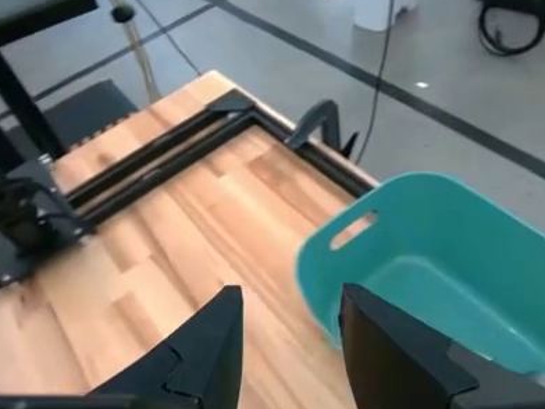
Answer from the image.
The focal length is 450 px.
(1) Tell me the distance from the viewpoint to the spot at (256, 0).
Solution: 280.1cm
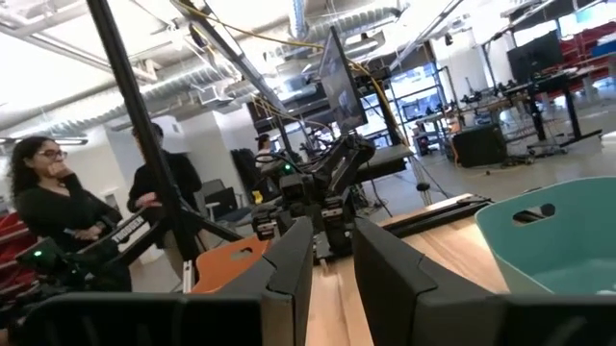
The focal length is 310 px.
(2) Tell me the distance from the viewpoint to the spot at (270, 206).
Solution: 63.9cm
